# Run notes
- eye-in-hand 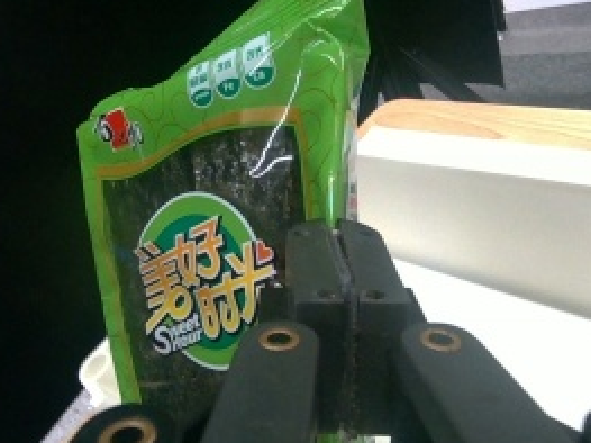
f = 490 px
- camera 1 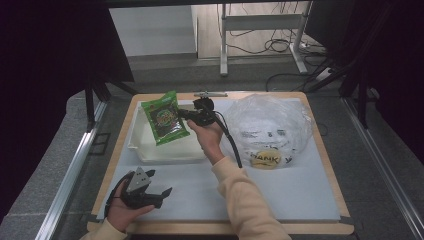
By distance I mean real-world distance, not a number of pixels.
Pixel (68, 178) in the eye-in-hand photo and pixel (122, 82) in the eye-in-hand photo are twenty-three centimetres apart.
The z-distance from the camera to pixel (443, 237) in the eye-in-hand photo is twenty-eight centimetres.
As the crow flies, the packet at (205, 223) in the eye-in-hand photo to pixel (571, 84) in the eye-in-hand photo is one hundred forty-nine centimetres.
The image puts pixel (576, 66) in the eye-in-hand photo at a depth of one hundred forty centimetres.
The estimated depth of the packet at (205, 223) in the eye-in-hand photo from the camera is fifteen centimetres.
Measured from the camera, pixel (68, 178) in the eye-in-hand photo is ninety-nine centimetres away.
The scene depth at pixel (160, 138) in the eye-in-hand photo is fifteen centimetres.
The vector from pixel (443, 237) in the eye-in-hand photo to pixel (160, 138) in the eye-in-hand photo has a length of eighteen centimetres.
